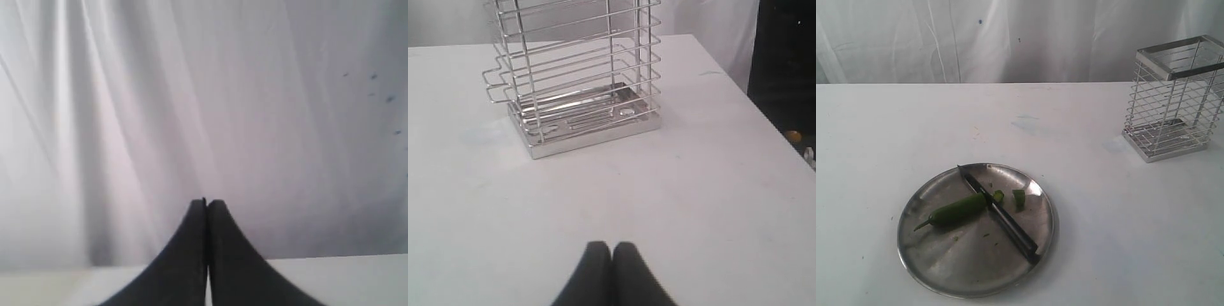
Looking through the camera, the surface at 581,116 is about 50.4 cm away.
The distance of the holder at 576,62 from the surface at 581,116 is about 15.6 cm.
The distance from the camera to the holder at 576,62 is 63.1 cm.
The distance between the lens and the surface at 584,56 is 66.5 cm.
In camera coordinates, the surface at 461,253 has a depth of 33.9 cm.
The z-distance from the camera to the surface at 450,217 is 37.3 cm.
